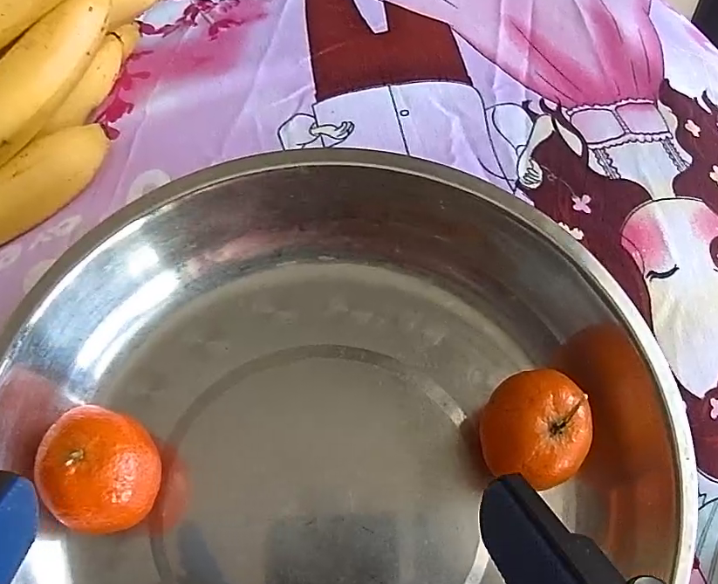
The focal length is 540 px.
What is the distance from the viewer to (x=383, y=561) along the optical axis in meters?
0.15

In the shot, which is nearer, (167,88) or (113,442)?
(113,442)

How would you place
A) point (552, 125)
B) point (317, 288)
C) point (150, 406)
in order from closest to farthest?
1. point (150, 406)
2. point (317, 288)
3. point (552, 125)

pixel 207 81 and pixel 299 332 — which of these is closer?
pixel 299 332

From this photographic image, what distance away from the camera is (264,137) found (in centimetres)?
22.6

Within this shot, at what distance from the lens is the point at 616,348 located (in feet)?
0.52

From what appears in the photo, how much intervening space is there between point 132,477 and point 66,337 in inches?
2.24

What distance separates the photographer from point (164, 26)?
276mm

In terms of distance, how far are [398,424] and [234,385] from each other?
0.06 meters

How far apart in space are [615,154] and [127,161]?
0.22 meters

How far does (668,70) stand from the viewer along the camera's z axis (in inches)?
10.02

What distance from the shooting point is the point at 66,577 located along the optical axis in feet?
0.45

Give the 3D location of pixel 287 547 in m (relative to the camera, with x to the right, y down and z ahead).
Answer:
(-0.020, 0.079, 0.151)

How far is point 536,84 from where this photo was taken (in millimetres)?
246

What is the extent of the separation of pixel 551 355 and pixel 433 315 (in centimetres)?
4.4

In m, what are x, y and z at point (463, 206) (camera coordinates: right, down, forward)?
(0.036, -0.028, 0.177)

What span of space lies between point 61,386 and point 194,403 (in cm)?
4.7

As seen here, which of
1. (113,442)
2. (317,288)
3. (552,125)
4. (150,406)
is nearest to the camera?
(113,442)

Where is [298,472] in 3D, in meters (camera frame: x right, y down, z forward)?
(-0.018, 0.057, 0.162)

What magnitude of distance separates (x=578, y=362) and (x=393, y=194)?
84 millimetres

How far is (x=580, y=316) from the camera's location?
16.7cm

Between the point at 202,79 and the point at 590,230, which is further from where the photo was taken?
the point at 202,79

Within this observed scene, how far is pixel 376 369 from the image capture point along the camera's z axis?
0.585ft
